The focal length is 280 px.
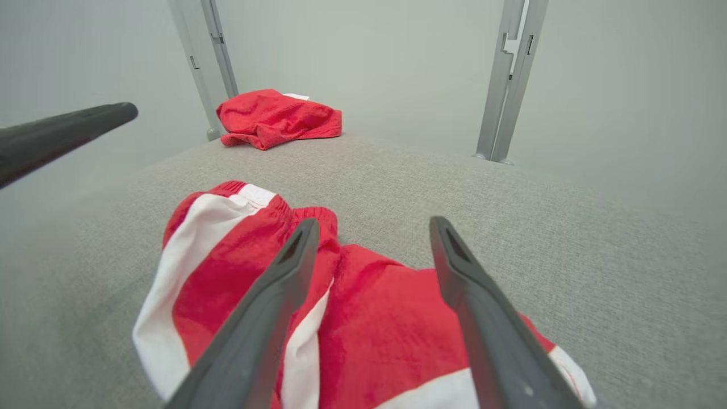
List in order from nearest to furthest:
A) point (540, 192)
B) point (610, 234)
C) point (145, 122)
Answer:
1. point (610, 234)
2. point (540, 192)
3. point (145, 122)

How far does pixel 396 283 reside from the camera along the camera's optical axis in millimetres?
170

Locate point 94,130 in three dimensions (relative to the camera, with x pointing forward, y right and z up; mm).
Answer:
(152, -152, 41)

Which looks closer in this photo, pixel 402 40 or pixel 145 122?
pixel 402 40

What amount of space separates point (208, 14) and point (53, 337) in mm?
1135

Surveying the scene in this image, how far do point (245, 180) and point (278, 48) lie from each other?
0.748m

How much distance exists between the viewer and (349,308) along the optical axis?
0.165 m

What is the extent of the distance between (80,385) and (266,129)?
1.159 feet

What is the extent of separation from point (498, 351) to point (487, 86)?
681 mm

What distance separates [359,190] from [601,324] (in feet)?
0.781

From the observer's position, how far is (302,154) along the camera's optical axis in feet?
1.367

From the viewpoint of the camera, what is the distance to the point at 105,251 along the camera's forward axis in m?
0.278

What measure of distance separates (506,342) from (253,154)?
0.437 meters

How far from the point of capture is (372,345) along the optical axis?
14.4 centimetres

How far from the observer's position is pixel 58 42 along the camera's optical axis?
57.7 cm

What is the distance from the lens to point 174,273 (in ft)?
0.430

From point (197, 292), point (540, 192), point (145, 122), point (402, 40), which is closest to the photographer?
point (197, 292)

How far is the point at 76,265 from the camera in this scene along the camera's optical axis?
0.268 metres

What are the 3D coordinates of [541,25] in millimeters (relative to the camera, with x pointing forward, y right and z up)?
(518, 339, 337)

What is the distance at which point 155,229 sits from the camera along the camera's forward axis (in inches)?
11.61

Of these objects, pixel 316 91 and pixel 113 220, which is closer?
pixel 113 220

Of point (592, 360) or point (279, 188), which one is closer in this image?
point (592, 360)

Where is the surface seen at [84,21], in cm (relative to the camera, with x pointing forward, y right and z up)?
(60.0, -64.1, 41.9)
